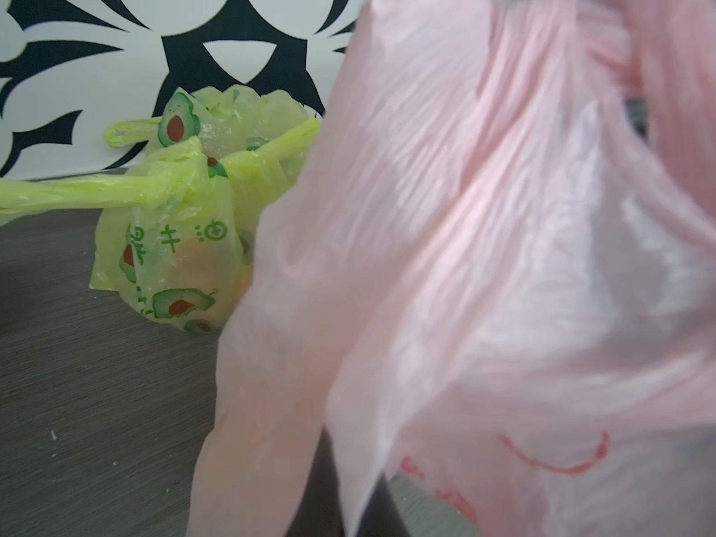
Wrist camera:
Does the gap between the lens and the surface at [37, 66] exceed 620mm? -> No.
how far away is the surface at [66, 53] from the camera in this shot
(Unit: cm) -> 37.3cm.
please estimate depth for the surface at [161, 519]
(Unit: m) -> 0.271m.
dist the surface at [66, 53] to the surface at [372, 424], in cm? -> 58.3cm.
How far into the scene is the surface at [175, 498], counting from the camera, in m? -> 0.281m.
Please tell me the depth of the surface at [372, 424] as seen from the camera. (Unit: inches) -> 3.2in.
